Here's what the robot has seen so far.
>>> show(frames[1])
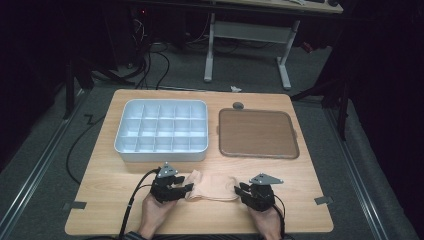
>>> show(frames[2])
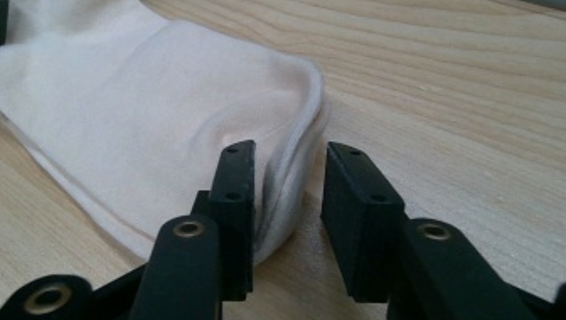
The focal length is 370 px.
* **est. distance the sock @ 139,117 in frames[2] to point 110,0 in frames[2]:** 67 millimeters
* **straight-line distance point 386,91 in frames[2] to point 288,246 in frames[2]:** 67 millimeters
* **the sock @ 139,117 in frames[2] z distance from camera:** 126 millimeters
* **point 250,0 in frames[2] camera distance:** 170 millimeters
